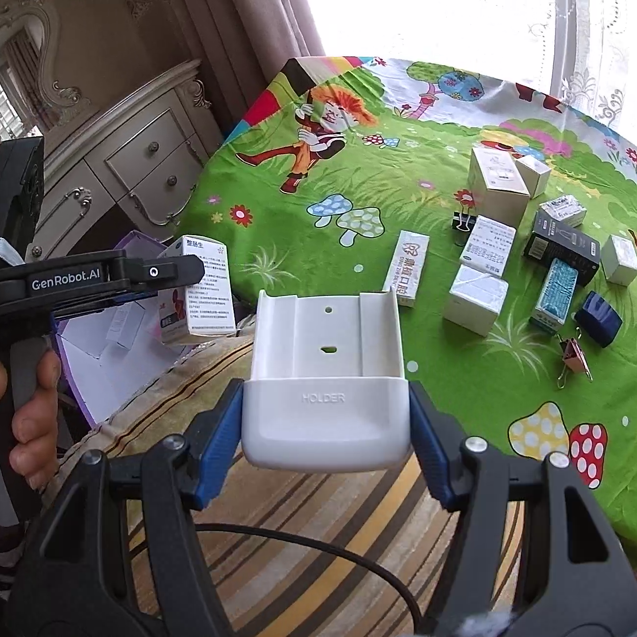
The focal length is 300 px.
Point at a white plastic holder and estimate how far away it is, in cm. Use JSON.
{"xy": [325, 399], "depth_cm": 10.4}
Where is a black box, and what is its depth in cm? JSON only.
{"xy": [554, 239], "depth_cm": 22.7}
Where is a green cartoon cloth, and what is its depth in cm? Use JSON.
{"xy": [350, 153], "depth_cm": 42.0}
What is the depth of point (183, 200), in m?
0.71
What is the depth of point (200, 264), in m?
0.18
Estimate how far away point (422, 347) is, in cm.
24.6
